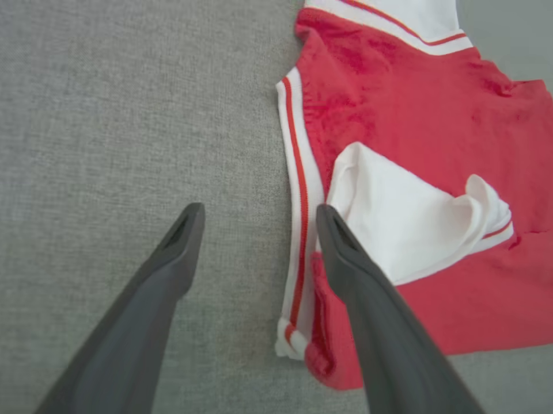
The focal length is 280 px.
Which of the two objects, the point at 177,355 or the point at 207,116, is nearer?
the point at 177,355

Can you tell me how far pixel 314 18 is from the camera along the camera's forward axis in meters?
0.17

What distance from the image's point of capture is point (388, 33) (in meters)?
0.20

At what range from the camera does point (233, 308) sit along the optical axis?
0.12 m

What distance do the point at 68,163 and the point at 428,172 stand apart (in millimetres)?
206

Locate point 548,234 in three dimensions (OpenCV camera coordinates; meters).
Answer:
(0.212, 0.022, 0.228)

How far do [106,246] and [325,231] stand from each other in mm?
86

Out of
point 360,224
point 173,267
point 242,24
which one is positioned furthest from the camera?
point 242,24

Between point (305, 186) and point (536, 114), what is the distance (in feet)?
0.89

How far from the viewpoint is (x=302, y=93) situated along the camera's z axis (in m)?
0.16

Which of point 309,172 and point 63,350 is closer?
point 63,350

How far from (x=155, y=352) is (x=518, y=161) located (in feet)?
0.98

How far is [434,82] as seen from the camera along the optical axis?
219mm

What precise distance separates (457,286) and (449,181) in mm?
70

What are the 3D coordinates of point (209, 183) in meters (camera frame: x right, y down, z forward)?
(-0.031, -0.011, 0.130)

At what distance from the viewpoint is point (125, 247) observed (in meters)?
0.11

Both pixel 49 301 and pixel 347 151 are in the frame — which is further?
pixel 347 151

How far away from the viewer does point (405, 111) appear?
19.8 cm

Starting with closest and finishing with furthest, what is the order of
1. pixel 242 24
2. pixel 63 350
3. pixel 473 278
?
pixel 63 350 → pixel 242 24 → pixel 473 278

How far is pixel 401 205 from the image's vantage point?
0.479 ft

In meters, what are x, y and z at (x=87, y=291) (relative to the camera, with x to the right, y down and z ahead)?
(-0.073, 0.033, 0.103)

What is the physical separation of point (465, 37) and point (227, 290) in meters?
0.28

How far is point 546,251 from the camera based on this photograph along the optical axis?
21.6cm
